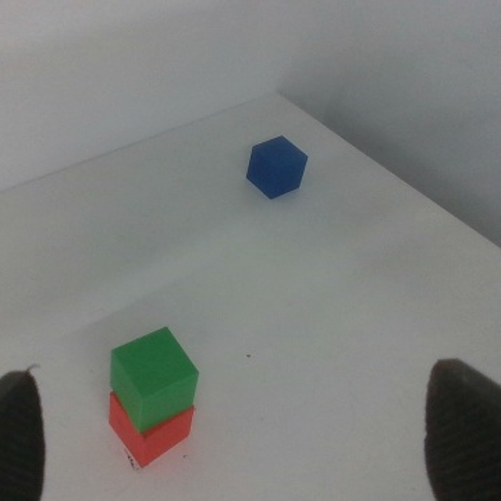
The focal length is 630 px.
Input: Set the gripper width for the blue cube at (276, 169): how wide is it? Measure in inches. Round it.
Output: roughly 3 inches
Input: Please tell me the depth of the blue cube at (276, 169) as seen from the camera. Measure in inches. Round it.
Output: About 30 inches.
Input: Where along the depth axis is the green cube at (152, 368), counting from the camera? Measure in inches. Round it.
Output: 19 inches or so.
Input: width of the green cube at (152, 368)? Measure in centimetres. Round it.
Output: Maybe 6 centimetres.
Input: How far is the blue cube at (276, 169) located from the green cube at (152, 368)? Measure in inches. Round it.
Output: Best guess: 14 inches.
